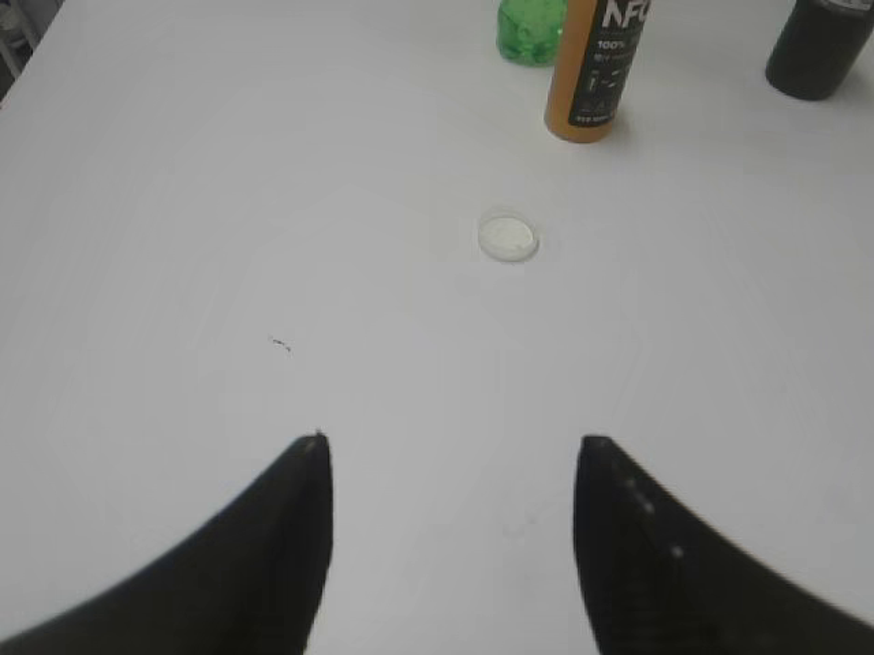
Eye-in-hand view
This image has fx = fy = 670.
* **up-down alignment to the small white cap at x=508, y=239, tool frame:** 39 mm down.
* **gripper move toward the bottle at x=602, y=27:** 96 mm to the right, then 89 mm up, then 354 mm forward.
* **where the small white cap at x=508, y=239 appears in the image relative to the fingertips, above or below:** Above.
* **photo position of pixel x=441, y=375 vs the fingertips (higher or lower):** Higher.
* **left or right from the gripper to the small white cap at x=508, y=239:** Right.
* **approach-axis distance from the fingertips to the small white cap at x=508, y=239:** 326 mm.
